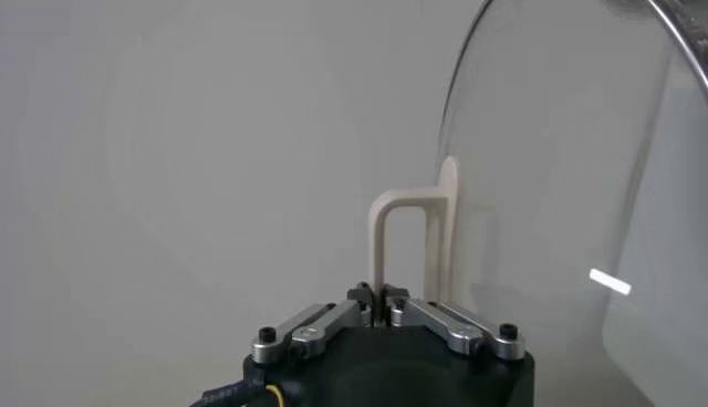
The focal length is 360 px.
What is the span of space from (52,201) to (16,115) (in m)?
0.136

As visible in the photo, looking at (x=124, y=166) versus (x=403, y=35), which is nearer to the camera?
(x=403, y=35)

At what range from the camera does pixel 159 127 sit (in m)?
0.534

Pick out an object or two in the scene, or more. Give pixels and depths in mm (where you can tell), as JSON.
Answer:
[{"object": "handle", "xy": [410, 235], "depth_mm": 552}, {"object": "glass", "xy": [576, 198]}]

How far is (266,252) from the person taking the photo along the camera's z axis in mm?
574

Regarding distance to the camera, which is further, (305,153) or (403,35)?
(305,153)

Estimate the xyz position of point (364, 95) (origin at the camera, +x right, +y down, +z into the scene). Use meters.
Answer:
(0.010, -0.153, 0.501)

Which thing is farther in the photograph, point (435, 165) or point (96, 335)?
point (96, 335)

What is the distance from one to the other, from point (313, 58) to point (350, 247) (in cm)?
27.7

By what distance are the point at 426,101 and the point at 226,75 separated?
28.2 centimetres

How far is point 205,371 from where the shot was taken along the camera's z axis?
645mm

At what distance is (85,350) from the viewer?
2.135 feet

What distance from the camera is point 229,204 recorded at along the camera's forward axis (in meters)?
0.558

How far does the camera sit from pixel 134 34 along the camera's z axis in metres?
0.503

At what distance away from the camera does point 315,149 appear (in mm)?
523

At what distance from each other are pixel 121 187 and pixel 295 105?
307 mm

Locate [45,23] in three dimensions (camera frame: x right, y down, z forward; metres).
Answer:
(-0.438, -0.258, 0.507)

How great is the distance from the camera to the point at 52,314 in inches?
25.01
